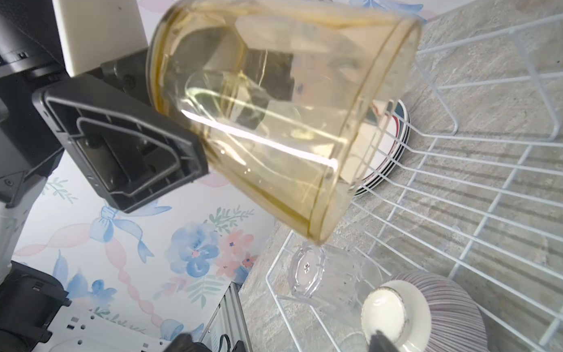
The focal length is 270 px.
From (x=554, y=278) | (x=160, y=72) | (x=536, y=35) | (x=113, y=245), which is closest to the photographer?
(x=160, y=72)

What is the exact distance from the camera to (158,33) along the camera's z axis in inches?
4.77

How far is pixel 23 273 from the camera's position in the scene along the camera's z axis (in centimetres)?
35.7

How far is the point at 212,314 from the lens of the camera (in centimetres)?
77.4

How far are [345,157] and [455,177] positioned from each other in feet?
1.039

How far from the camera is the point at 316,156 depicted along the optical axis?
0.091 meters

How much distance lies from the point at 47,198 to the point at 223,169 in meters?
0.701

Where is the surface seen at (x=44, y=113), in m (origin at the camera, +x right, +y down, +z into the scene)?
(-0.105, -0.026, 0.122)

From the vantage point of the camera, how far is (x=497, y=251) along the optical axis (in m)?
0.264

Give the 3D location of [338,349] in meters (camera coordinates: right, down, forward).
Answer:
(0.076, 0.219, 0.354)

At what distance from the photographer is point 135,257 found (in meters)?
0.681

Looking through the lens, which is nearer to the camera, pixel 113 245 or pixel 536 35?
pixel 536 35

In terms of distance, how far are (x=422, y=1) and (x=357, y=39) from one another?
59.5 centimetres

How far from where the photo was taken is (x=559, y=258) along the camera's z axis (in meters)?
0.224

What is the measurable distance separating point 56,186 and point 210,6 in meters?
0.684

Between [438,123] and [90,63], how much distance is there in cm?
41.7

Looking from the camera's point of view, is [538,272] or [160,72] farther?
[538,272]

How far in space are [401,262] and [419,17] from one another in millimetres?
502

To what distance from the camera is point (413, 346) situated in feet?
0.702

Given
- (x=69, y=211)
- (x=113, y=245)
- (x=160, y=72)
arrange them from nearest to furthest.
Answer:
(x=160, y=72), (x=69, y=211), (x=113, y=245)

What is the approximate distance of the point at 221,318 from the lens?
2.347 ft

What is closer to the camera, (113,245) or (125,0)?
(125,0)

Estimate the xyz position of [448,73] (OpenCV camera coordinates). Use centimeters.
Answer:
(26.0, -14.9, 43.7)
